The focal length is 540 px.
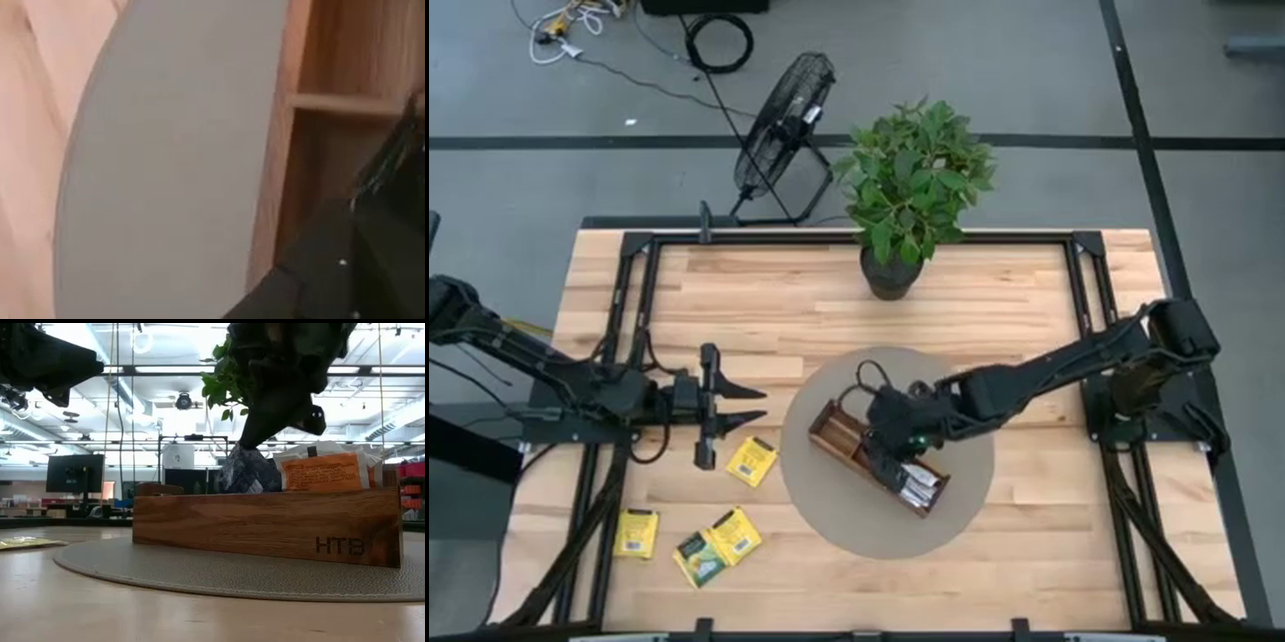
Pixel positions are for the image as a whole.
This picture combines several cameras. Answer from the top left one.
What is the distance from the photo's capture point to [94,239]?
25.4 centimetres

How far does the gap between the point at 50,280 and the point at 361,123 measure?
0.169m

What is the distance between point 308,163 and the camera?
6.98 inches

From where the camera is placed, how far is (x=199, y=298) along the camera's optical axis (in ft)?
0.748

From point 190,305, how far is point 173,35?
0.384ft

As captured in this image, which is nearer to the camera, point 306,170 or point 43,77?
point 306,170

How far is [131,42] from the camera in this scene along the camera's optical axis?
25.4cm

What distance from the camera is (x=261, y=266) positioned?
0.166 metres

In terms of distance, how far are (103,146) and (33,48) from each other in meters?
0.068

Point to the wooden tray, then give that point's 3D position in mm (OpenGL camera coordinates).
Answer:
(320,77), at (37, 28, -181)

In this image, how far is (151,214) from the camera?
24.2 centimetres

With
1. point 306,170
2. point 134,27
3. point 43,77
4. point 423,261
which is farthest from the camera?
point 43,77

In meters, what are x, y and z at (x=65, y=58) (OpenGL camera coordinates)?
(-0.070, 0.049, -0.272)

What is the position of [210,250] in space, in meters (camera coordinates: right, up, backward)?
(0.000, -0.037, -0.227)

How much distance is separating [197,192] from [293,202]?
0.069m

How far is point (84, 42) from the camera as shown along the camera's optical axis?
10.53 inches

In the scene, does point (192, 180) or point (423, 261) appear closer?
point (423, 261)

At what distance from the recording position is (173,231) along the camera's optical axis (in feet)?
0.774
